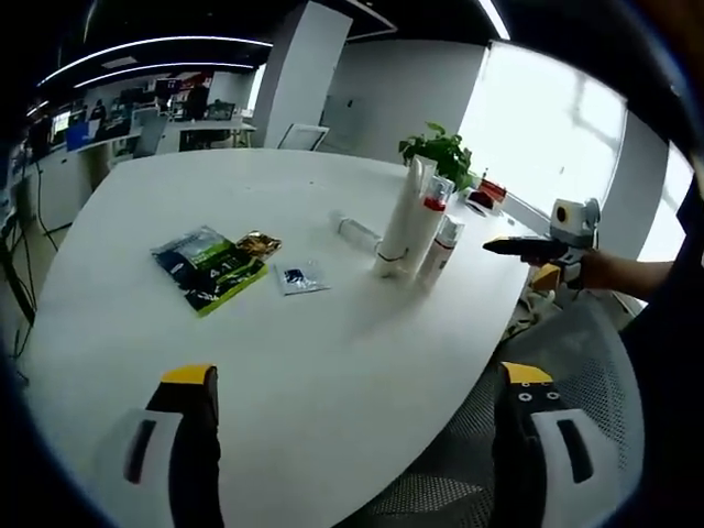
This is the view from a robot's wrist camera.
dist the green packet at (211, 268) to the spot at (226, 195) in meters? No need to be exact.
0.28 m.
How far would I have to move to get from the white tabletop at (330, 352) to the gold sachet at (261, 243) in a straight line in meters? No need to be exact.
0.21 m.
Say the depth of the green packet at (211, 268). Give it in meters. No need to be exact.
0.26 m.
